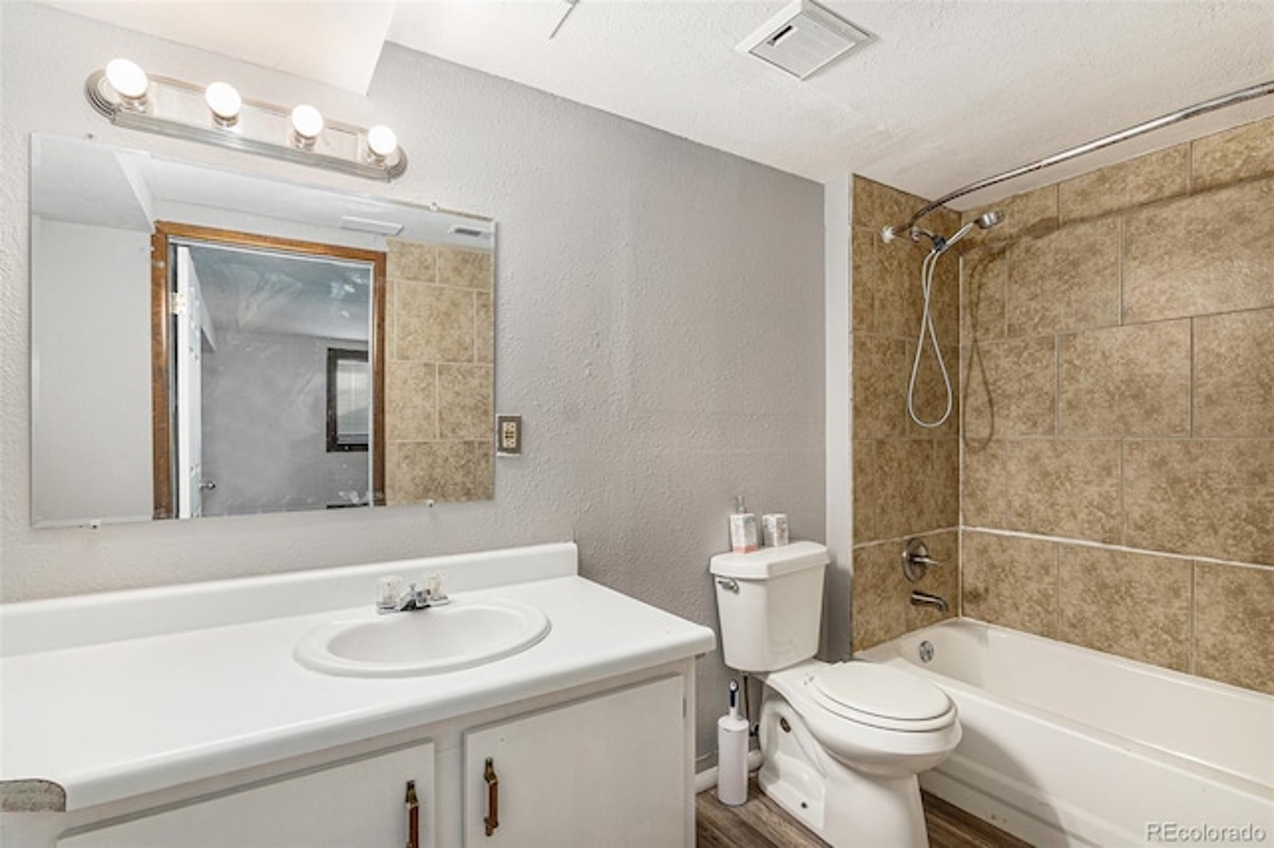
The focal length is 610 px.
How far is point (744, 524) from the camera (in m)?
2.105
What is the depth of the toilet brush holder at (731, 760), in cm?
201.0
